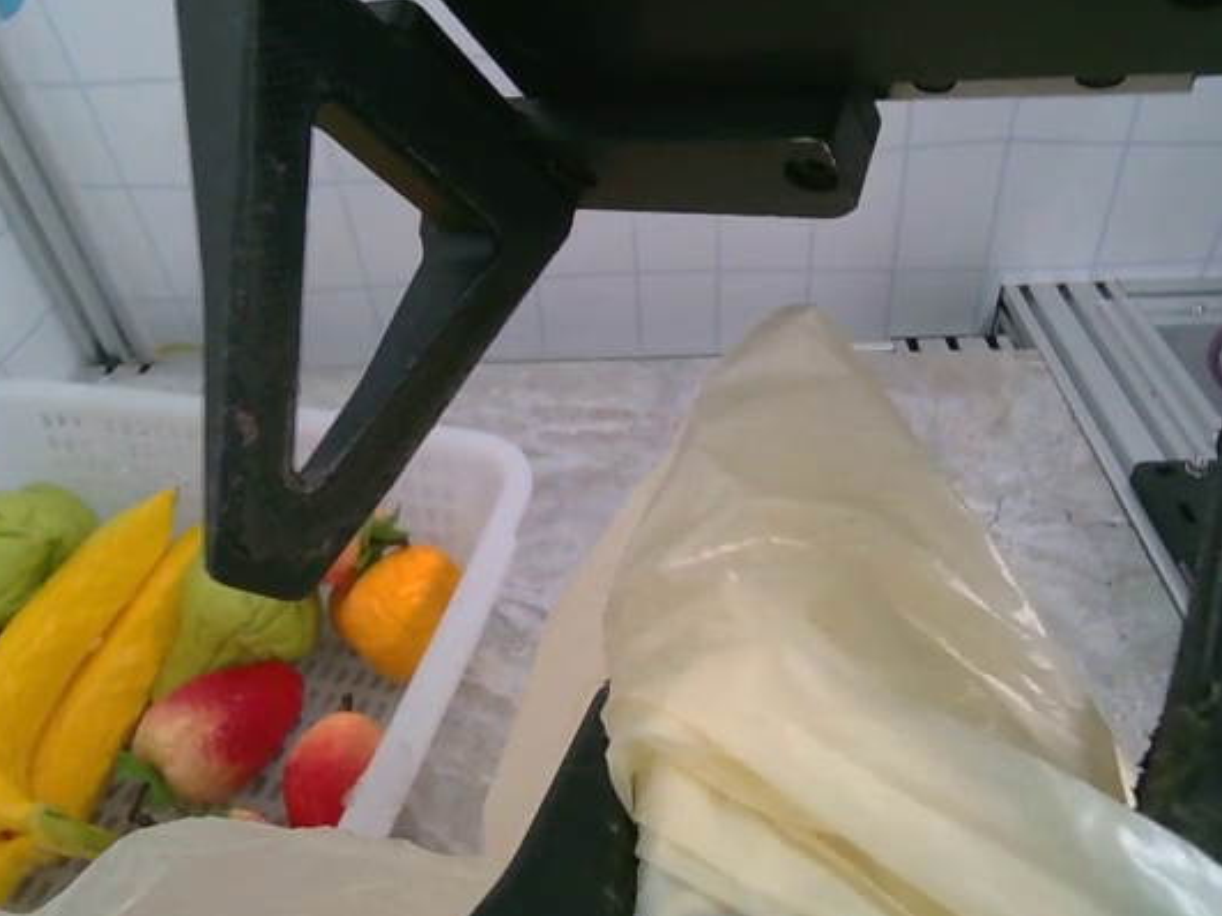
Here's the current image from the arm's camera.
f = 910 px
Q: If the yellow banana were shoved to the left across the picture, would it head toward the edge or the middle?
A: the edge
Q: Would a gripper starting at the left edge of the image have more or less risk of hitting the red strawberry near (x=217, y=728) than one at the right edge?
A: more
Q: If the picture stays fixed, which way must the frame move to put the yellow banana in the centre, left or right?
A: left
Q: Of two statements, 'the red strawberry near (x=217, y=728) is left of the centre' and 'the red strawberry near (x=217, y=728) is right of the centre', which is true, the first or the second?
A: the first
